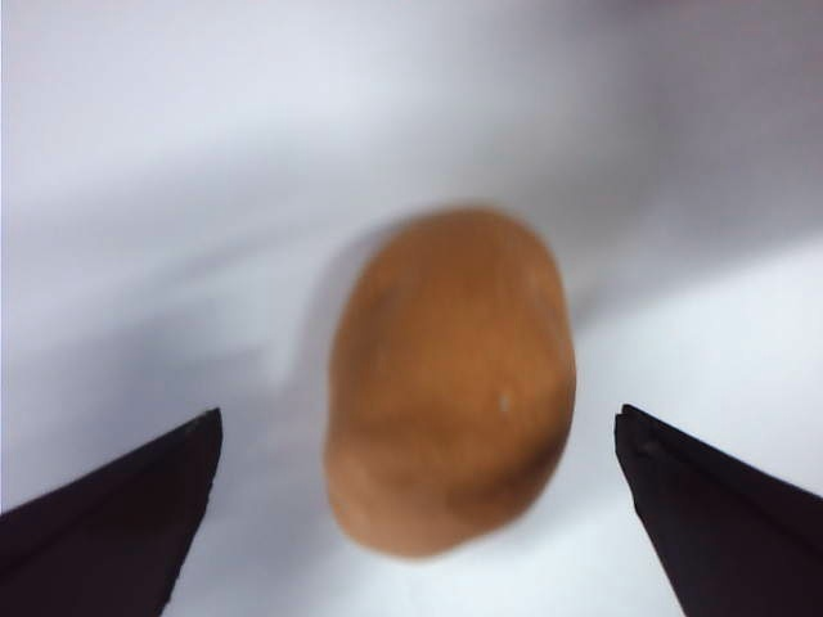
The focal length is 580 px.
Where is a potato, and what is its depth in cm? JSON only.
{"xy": [450, 379], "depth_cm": 14.1}
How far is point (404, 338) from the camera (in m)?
0.15
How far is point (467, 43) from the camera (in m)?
0.21
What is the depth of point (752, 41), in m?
0.21
